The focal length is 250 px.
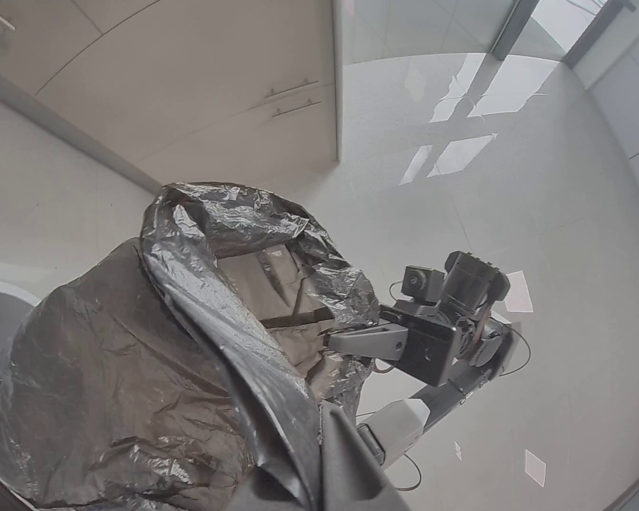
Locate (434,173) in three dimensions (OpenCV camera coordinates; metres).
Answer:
(0.502, -0.365, 1.002)

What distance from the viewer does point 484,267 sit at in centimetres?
23.0

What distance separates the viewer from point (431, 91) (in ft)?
3.578

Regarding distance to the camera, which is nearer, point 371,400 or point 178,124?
point 178,124

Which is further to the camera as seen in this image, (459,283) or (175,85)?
(175,85)

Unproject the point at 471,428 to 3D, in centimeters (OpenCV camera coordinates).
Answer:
(65.6, 71.3, 78.9)

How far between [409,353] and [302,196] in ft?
2.975

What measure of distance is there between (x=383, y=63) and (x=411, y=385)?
158.5cm

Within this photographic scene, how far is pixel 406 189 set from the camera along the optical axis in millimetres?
995

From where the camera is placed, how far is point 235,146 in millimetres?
765

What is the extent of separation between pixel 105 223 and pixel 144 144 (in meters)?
0.263

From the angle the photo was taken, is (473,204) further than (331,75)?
Yes

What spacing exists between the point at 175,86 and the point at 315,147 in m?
0.543

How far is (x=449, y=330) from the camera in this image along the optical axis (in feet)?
0.556

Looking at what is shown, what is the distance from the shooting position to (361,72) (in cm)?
113.6

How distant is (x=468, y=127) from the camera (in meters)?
1.039

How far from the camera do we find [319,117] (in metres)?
0.754

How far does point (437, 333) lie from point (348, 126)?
3.637 ft

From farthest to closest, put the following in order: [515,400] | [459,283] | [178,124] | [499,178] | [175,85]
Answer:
[499,178] → [515,400] → [178,124] → [175,85] → [459,283]

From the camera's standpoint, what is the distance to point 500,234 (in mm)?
932

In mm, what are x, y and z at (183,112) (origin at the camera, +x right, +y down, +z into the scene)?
(-356, -387, 554)

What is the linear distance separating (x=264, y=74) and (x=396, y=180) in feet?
2.195

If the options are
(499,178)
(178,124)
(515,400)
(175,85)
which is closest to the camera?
(175,85)
